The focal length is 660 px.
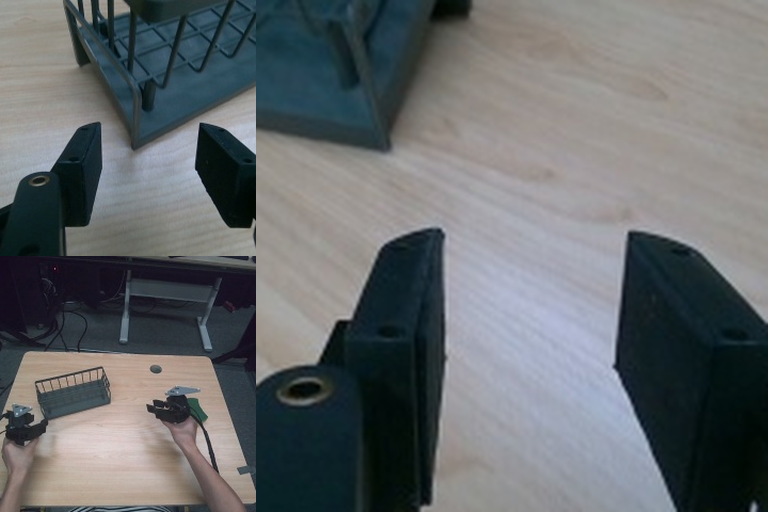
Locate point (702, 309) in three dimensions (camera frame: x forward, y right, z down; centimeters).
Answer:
(8.2, 2.3, 0.7)

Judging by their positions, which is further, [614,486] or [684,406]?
[614,486]

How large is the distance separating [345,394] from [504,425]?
12.3 cm

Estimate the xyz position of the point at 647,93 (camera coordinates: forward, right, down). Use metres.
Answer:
(0.264, 0.053, -0.064)

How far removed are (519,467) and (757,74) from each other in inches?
7.11

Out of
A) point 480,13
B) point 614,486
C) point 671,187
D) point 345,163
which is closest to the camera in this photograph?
point 614,486

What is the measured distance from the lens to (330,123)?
25.4 centimetres

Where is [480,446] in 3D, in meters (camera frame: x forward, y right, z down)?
(0.185, -0.009, 0.053)

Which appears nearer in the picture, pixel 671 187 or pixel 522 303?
pixel 522 303

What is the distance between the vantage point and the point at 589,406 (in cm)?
18.9

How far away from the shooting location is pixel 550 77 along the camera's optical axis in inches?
10.83

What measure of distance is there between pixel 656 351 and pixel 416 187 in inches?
6.63

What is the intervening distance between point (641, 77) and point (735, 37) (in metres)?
0.05

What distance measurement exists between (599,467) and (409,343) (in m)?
0.12

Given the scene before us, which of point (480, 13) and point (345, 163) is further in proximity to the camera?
point (480, 13)

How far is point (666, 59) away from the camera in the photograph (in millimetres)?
275

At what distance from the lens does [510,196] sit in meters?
0.24

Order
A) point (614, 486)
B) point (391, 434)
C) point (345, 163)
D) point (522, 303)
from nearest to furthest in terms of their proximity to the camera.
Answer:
point (391, 434) → point (614, 486) → point (522, 303) → point (345, 163)

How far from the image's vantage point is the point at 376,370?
0.247ft

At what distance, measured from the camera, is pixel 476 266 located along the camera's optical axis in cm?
22.2

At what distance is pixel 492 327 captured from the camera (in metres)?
0.21

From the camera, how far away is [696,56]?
0.28 metres

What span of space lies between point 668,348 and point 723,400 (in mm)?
11
